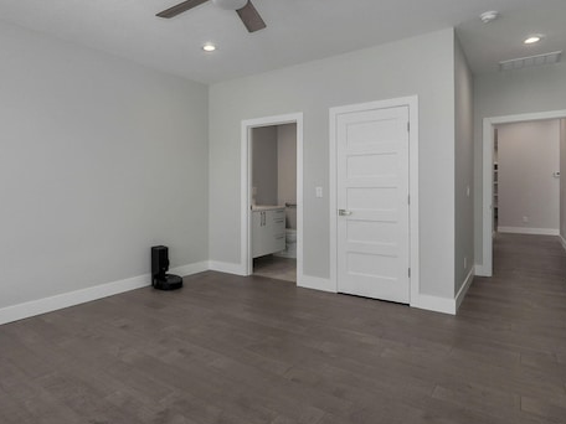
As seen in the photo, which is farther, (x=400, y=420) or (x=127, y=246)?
(x=127, y=246)

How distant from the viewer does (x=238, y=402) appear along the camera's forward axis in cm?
214

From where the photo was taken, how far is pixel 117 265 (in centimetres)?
414

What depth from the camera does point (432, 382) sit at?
8.10 ft

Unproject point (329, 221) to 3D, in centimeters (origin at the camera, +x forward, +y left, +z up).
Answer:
(441, -52, -10)

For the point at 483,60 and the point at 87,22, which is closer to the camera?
the point at 87,22

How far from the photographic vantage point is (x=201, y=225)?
5310 millimetres

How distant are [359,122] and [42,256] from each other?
3.56 metres

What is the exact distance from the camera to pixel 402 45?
3.88 m

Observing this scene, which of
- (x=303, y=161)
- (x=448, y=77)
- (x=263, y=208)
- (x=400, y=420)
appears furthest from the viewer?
(x=263, y=208)

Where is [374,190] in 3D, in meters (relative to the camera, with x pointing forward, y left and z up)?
(4.13, -0.96, 0.24)

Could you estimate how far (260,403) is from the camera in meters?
2.14

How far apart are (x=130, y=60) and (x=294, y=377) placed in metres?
3.79

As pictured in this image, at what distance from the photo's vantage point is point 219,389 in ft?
7.42

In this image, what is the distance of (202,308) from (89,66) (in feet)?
9.29

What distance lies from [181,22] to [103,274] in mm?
2769

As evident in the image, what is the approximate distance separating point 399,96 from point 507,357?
2503 millimetres

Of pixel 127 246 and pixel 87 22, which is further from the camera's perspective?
pixel 127 246

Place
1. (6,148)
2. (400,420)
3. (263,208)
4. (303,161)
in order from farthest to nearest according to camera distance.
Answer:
1. (263,208)
2. (303,161)
3. (6,148)
4. (400,420)

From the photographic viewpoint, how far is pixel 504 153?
1015cm

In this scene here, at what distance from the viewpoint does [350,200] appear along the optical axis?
14.0 feet

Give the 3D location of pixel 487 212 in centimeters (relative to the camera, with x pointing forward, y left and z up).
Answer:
(539, -274, 1)

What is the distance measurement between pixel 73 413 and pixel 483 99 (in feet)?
19.1
